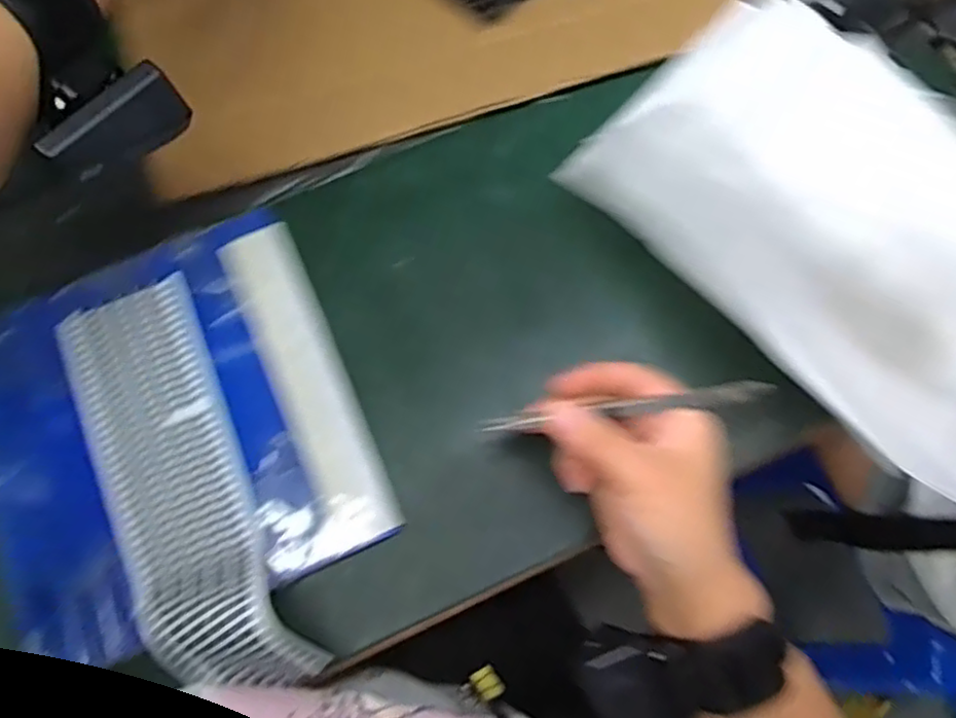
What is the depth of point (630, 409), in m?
0.324
